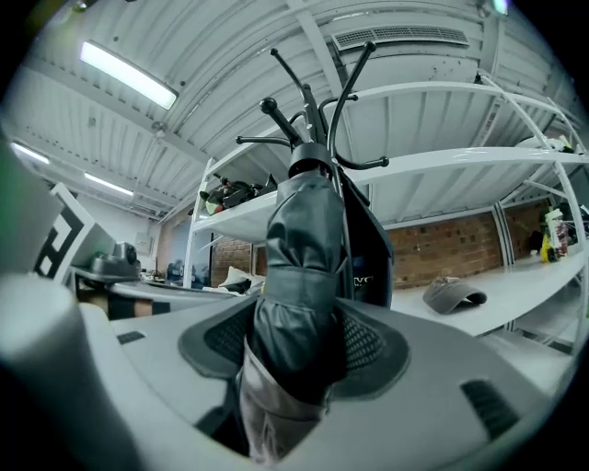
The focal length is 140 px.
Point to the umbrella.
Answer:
[304,268]

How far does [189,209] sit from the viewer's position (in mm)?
2507

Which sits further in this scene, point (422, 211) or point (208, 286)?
point (208, 286)

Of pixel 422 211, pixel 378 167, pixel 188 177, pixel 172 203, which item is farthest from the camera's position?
pixel 172 203

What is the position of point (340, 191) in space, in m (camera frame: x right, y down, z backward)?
(0.066, -0.058, -0.189)

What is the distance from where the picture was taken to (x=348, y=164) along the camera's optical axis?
0.741 feet

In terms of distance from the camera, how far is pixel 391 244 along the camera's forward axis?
18.6 cm

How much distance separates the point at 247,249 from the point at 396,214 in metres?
1.275

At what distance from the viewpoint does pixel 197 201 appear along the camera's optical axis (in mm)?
806

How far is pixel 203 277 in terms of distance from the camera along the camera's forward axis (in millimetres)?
849

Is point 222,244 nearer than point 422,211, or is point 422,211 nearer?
point 422,211

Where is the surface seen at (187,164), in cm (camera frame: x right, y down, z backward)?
(-186.9, -119.3, -192.5)

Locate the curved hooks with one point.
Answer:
[333,99]

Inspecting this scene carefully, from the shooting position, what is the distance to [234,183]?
0.723 m

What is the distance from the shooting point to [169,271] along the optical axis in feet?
4.379

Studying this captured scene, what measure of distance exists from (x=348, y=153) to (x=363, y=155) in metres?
0.109

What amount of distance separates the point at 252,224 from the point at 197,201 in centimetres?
46.6

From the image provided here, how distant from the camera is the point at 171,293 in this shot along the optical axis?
0.072 m

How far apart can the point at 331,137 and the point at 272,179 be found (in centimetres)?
32.6
